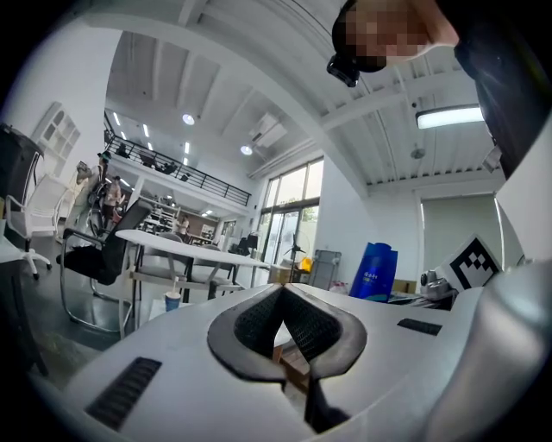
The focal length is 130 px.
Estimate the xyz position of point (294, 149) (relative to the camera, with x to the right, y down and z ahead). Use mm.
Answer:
(632, -2632, 4499)

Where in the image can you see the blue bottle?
(378,271)

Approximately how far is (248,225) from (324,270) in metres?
4.209

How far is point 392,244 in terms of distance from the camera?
1.921 metres

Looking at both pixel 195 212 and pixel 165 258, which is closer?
pixel 165 258

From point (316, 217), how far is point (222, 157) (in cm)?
550.1

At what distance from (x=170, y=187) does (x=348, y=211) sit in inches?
257.78

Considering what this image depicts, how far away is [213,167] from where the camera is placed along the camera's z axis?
5.802 meters

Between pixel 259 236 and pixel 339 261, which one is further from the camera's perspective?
pixel 259 236

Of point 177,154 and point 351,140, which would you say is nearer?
point 351,140

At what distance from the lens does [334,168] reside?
11.308ft

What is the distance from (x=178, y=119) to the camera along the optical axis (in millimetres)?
4273

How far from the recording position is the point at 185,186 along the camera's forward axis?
15.836 feet

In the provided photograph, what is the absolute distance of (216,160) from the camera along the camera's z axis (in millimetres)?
5831

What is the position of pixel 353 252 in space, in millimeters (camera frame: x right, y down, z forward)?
(1584, 681, 2468)

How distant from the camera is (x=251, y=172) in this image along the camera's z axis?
695.1 centimetres

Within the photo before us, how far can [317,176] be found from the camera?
4.235m

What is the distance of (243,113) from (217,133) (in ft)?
6.991
